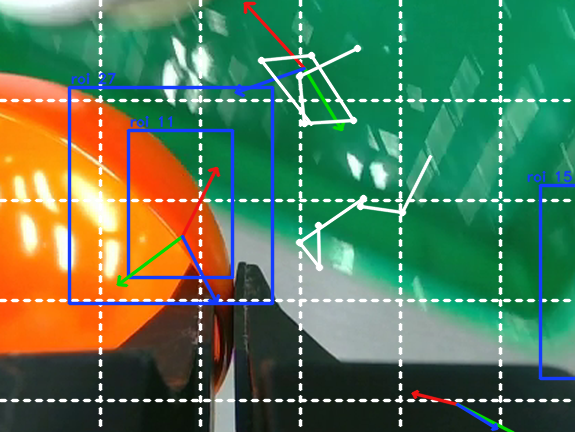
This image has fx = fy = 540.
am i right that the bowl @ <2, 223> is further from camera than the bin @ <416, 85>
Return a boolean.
false
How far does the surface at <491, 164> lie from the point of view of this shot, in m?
0.271 meters
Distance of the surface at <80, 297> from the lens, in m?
0.163 meters
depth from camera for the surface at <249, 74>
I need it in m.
0.283 meters
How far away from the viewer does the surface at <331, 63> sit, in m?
0.272 meters
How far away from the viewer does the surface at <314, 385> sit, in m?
0.033 meters
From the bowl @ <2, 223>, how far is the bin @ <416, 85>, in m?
0.197 meters
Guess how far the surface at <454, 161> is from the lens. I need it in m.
0.274 meters
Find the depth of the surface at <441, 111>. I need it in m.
0.268 meters
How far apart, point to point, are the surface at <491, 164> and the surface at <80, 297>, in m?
0.201 meters
